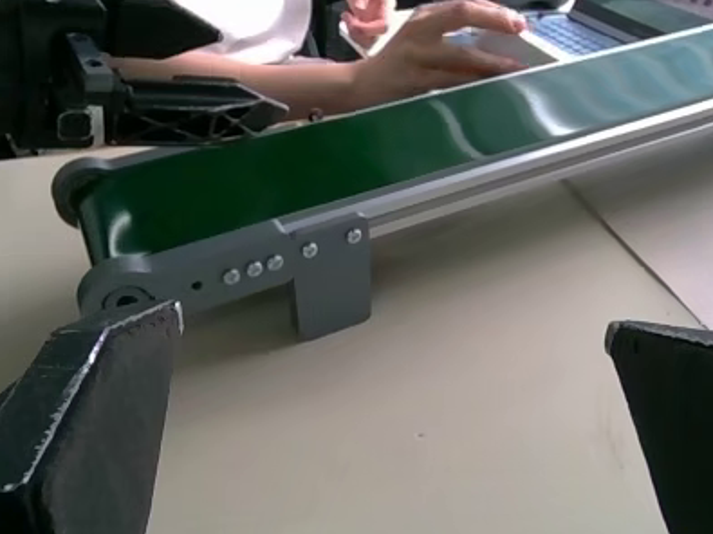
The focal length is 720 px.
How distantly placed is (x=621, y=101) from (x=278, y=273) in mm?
200

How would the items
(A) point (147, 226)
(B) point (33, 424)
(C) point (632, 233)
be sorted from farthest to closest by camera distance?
(C) point (632, 233) > (A) point (147, 226) > (B) point (33, 424)

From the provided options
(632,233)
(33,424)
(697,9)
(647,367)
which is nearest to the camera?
(33,424)

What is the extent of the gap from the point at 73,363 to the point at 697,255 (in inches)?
16.26

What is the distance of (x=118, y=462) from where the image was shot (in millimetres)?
75

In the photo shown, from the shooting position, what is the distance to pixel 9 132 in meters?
0.290

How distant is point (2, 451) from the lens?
0.199 ft

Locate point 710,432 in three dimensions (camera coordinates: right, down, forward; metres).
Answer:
(0.040, 0.019, 0.079)

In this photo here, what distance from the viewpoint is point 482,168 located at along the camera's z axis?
1.066 ft

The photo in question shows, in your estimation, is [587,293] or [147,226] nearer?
[147,226]

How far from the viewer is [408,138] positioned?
0.333m

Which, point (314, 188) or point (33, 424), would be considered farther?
point (314, 188)

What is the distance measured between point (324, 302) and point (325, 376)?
36mm

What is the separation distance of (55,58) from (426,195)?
0.162 meters

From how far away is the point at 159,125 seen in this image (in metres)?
0.319

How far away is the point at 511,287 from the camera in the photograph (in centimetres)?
39.8

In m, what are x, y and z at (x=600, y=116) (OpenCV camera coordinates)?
(0.121, -0.075, 0.358)

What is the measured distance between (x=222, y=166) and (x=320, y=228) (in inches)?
1.94

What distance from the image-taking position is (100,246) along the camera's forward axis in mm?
272

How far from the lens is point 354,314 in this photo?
0.361 m

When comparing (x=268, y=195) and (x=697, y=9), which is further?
(x=697, y=9)

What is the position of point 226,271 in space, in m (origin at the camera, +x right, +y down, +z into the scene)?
(-0.052, 0.002, 0.286)

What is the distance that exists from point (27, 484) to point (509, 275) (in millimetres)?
368
